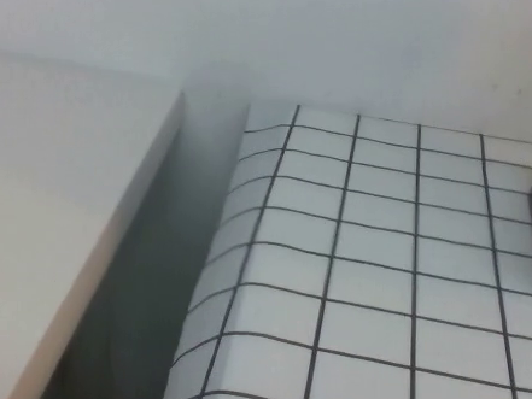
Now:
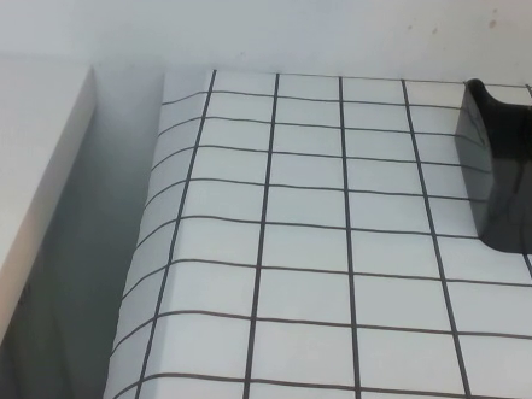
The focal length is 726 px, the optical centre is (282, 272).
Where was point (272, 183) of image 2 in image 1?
[344, 220]
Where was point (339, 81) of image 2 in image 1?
[418, 129]
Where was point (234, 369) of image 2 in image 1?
[292, 395]
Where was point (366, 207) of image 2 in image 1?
[434, 254]
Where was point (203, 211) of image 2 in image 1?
[275, 238]
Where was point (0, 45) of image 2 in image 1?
[100, 61]
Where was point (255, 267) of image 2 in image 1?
[320, 298]
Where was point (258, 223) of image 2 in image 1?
[328, 257]
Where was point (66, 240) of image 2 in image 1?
[133, 251]
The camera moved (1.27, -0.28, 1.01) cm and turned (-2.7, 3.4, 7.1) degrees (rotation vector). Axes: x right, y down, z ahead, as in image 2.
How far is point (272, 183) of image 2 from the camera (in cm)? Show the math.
Match in image 1: (344, 220)
Lens distortion: small
Without the rotation = (344, 220) rotated by (2.7, -3.4, -7.1) degrees = (292, 181)
Parallax in x = 292 − 272 = 20 px
Pixels from centre = 292 − 282 = 10 px
Depth = (focal length × move right − pixels from centre × move ahead) / parallax = (726 × 1.27 − 10 × 1.01) / 20 = (922.02 − 10.1) / 20 = 911.92 / 20 = 45.6 cm
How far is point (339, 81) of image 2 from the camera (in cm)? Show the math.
Match in image 1: (418, 129)
Lens distortion: small
Without the rotation = (418, 129) rotated by (2.7, -3.4, -7.1) degrees = (354, 81)
Parallax in x = 354 − 339 = 15 px
Pixels from centre = 354 − 282 = 72 px
Depth = (focal length × move right − pixels from centre × move ahead) / parallax = (726 × 1.27 − 72 × 1.01) / 15 = (922.02 − 72.72) / 15 = 849.3 / 15 = 56.6 cm
